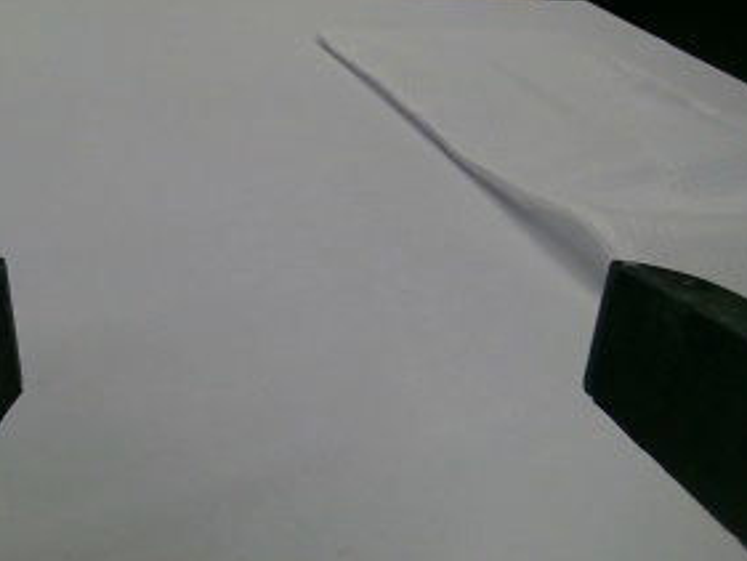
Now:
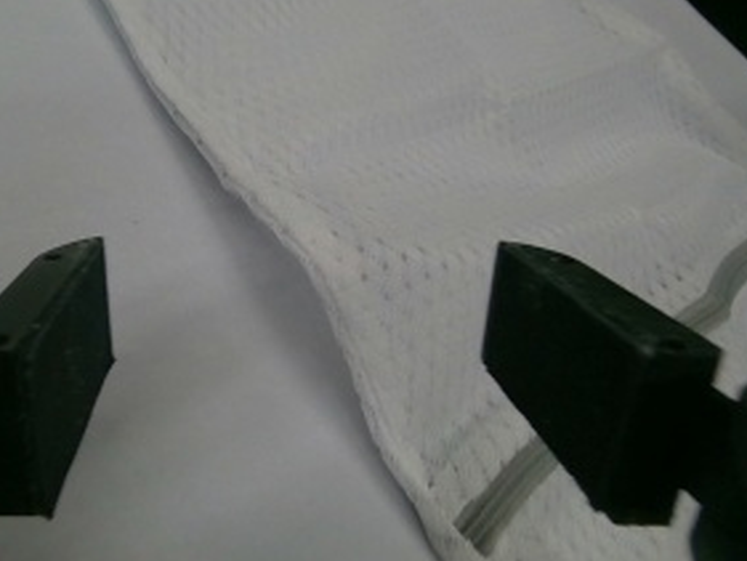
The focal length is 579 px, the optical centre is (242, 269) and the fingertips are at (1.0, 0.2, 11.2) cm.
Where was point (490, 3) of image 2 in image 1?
[646, 121]
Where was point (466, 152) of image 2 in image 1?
[654, 198]
